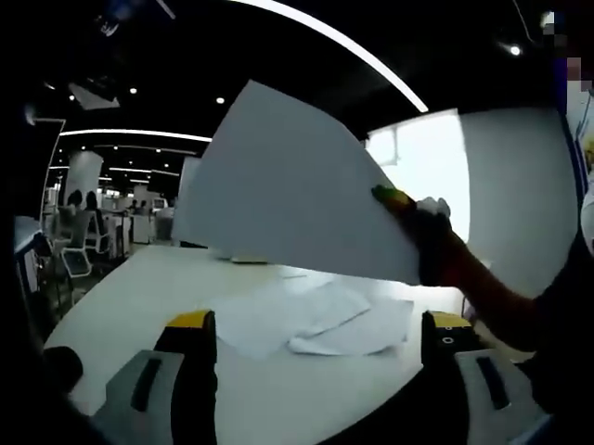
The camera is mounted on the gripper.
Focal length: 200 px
> Which is closest to the camera between the spot at (464, 305) and the spot at (421, 288)?
spot at (464, 305)
> Is the spot at (220, 279) in excess of 0.4 m from the lens?
Yes.
> Relative to the spot at (224, 305), how far back does the spot at (394, 125) sit (meters)? Number only.
2.339
> Which of the spot at (419, 159) and the spot at (159, 148) is the camera farther from?
spot at (159, 148)
> Between the spot at (464, 305) and the spot at (421, 288), what's the distance (meters)? Number only.
0.218
